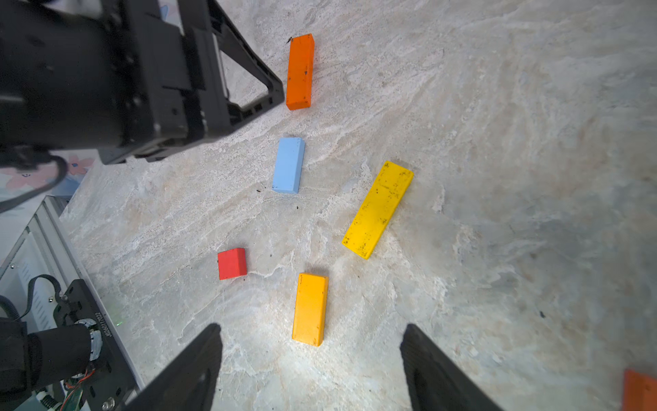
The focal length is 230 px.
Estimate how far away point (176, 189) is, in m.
0.339
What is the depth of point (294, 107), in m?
0.291
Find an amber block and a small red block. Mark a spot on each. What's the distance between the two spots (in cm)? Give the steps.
Amber block: pixel (310, 308), depth ≈ 22.7 cm
Small red block: pixel (232, 262), depth ≈ 26.8 cm
Offset across the image ≈ 9.7 cm
Depth offset = 26.8 − 22.7 = 4.1 cm
Total distance = √(offset across the image² + depth offset²) = √(9.7² + 4.1²) = 10.5 cm
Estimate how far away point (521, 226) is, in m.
0.196
